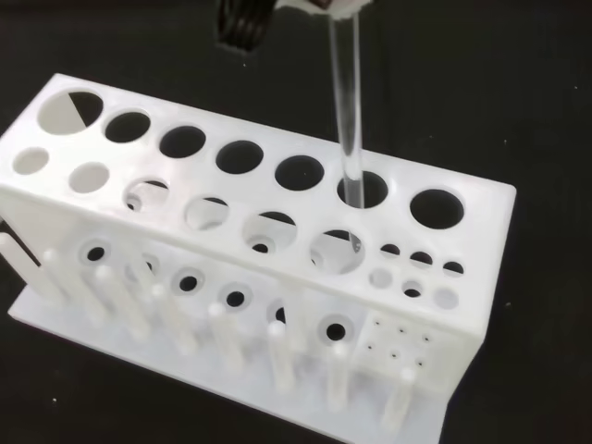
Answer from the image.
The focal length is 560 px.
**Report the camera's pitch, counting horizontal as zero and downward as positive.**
56°

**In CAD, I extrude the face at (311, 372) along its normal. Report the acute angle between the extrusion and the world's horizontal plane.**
86°

